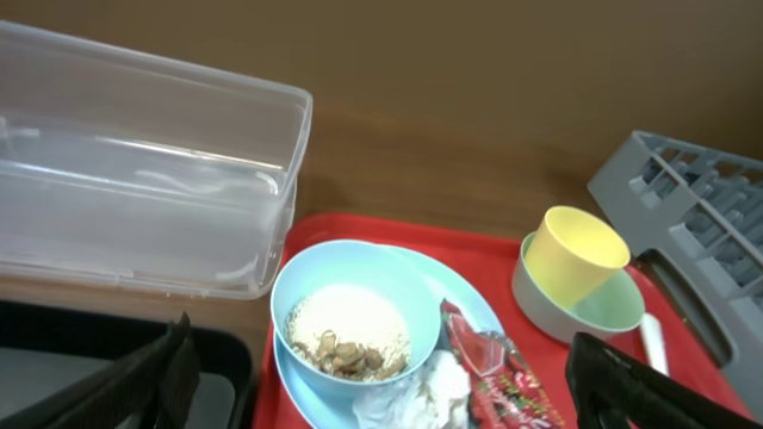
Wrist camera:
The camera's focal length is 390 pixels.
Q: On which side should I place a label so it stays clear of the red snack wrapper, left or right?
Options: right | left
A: left
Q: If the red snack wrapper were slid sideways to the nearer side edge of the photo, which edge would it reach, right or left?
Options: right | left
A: right
